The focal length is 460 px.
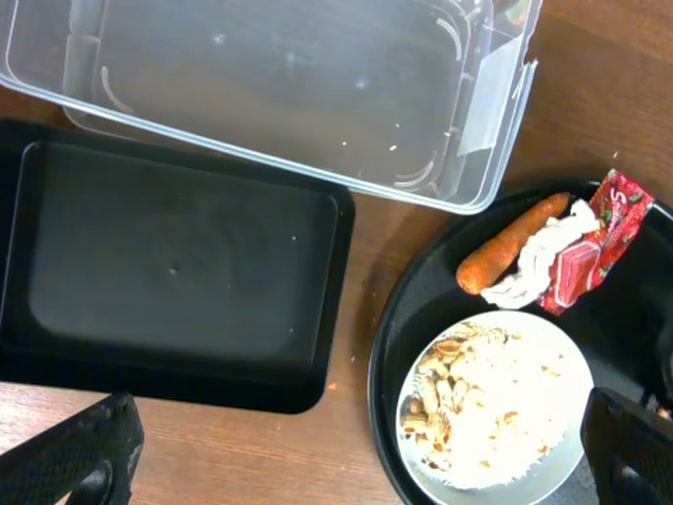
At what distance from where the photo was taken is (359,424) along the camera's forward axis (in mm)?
403

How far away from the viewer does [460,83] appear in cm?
38.9

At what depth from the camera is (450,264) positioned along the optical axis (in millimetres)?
399

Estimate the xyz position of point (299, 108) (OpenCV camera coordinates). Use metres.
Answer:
(-0.030, -0.119, 0.380)

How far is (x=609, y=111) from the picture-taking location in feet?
1.339

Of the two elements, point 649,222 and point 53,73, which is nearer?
point 53,73

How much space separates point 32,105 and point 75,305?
0.159 meters

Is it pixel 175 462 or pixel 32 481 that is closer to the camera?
pixel 32 481

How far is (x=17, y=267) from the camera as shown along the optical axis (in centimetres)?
37.2

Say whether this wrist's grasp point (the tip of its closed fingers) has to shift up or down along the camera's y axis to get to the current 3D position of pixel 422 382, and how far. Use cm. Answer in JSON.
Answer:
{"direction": "down", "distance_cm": 7.9}

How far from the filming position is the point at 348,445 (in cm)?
40.4

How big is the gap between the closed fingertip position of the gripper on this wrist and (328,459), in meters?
0.343

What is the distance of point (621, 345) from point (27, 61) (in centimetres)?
53.5

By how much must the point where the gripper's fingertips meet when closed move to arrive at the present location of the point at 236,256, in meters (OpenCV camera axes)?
(-0.088, -0.031, 0.290)

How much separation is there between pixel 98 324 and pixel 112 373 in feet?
0.135

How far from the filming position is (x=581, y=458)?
40.5 cm

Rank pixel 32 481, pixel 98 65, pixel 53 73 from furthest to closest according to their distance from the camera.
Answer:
pixel 98 65, pixel 53 73, pixel 32 481

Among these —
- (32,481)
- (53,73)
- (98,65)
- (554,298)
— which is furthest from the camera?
(554,298)

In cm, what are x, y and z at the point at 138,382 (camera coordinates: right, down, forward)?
(-15.8, 10.4, 37.3)

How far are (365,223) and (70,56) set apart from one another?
0.855 feet

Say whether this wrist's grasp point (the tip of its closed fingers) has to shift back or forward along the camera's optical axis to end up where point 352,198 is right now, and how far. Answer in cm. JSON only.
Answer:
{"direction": "forward", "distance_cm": 28.2}

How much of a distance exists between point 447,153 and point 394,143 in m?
0.047

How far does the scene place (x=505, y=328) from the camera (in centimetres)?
39.7

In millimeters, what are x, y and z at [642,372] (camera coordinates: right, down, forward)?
(301, 118, 424)

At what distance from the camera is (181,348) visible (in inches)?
15.18

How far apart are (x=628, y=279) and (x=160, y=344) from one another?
42.8 centimetres

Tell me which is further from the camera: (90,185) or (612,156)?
(612,156)
